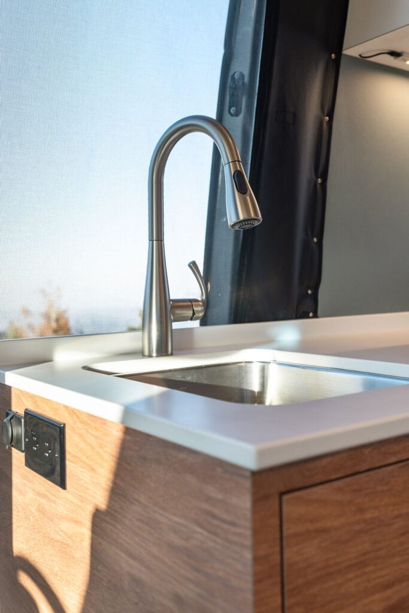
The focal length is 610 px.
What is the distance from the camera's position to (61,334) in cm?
129

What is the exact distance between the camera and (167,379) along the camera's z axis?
1215 millimetres

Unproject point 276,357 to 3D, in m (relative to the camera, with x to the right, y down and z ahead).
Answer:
(0.15, 0.11, 1.30)

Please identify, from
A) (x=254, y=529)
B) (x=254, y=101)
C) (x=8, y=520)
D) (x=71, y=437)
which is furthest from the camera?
(x=254, y=101)

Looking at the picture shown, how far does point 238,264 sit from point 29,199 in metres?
0.56

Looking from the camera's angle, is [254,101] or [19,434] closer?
[19,434]

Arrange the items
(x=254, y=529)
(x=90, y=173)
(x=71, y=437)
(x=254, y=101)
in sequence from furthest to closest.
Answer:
(x=254, y=101) → (x=90, y=173) → (x=71, y=437) → (x=254, y=529)

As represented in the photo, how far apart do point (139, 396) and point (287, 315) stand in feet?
3.01

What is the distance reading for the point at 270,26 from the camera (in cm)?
161

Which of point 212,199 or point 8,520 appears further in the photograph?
point 212,199

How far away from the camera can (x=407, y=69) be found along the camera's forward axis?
198cm

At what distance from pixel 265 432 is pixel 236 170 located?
559 mm

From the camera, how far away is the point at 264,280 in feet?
5.37

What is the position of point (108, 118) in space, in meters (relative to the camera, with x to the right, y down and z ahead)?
(-0.21, -0.42, 1.37)

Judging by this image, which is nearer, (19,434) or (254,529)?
(254,529)

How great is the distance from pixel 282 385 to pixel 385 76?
3.86ft

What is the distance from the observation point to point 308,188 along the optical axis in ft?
5.66

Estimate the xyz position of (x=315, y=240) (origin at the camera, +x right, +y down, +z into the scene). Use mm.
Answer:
(318, -189, 1753)

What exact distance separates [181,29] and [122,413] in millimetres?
1065

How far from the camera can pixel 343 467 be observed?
673 millimetres

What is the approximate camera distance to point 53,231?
1297 millimetres

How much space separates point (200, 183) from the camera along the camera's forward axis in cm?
152

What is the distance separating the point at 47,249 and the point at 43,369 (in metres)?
0.29
